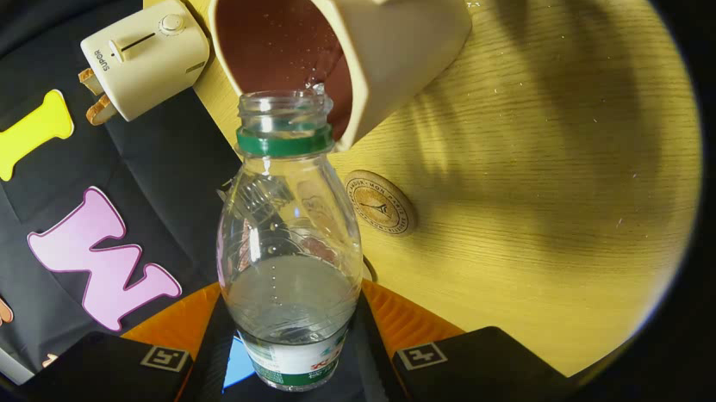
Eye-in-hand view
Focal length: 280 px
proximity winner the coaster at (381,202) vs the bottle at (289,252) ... The bottle
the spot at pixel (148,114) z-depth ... 505mm
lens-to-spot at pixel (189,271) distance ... 561mm
